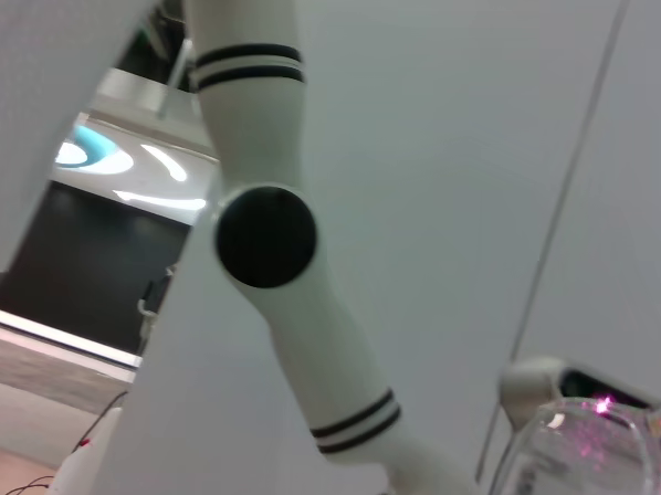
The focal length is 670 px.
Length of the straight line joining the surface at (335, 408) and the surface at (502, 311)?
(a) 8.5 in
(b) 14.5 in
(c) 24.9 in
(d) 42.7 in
b

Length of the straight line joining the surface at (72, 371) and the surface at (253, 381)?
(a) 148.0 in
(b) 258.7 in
a

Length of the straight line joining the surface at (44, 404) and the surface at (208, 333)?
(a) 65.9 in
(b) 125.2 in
b

